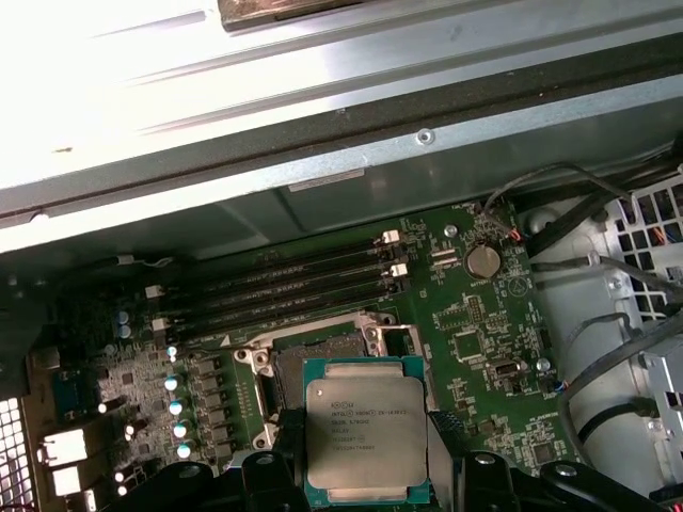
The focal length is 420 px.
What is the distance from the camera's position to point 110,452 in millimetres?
261

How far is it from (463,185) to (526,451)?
0.552ft

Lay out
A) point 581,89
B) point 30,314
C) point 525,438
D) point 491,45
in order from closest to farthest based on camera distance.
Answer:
point 581,89
point 30,314
point 525,438
point 491,45

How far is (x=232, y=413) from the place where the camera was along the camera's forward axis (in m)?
0.263

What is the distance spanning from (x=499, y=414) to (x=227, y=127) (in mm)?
258

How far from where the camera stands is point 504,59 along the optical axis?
0.944ft

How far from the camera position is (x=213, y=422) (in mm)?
256

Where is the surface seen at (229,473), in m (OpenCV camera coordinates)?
(-0.028, 0.053, 0.105)

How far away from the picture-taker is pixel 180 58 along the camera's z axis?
294 mm

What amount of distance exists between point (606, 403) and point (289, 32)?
12.84 inches

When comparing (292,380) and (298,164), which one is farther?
(292,380)

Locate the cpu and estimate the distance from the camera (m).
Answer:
[366, 431], 0.145 m

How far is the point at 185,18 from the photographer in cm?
29.6

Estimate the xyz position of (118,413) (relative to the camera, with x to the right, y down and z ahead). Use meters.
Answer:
(-0.140, 0.096, 0.264)

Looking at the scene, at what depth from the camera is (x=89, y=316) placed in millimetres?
270

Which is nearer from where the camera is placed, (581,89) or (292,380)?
(581,89)

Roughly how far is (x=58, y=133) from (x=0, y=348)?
0.164 metres

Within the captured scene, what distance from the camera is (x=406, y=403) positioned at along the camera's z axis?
0.479 feet
